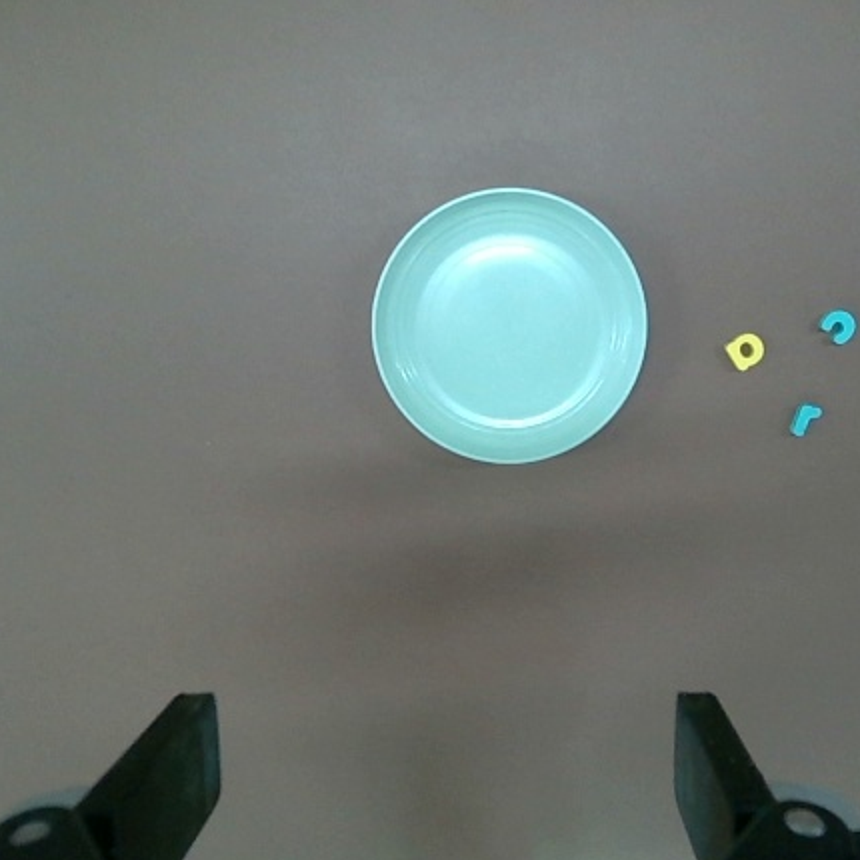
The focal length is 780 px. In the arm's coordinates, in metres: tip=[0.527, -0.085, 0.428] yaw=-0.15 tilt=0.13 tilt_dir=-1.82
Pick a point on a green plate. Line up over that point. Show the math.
Green plate: pixel (507, 309)
Spot straight below the gripper: (491, 377)
Gap right in the image ≈ 0.011 m
Gap up in the image ≈ 0.051 m
Image right, in the arm's axes = (cos(yaw), sin(yaw)) = (cos(-0.15), sin(-0.15)) = (0.989, -0.149)
Image up, in the arm's axes = (-sin(yaw), cos(yaw)) = (0.149, 0.989)
Move = gap right * image right + gap up * image up = 0.011 * (0.989, -0.149) + 0.051 * (0.149, 0.989) = (0.018, 0.049) m
Goal = tip + move = (0.527, -0.085) + (0.018, 0.049) = (0.545, -0.036) m
Length of the move = sqrt(0.018^2 + 0.049^2) = 0.052 m
Lined up before moving (within 0.02 m)? 0.052 >= 0.02, so no
